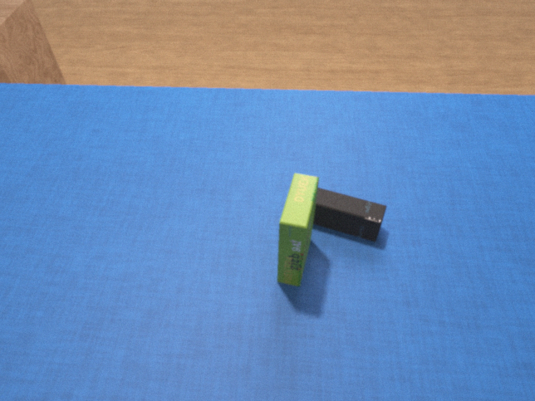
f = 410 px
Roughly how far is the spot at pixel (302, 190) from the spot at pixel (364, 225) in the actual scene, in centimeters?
7.1
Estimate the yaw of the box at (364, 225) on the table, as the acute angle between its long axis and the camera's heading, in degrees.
69
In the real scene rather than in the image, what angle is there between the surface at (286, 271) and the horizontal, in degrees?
90
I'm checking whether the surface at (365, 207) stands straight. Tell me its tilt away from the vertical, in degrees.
90
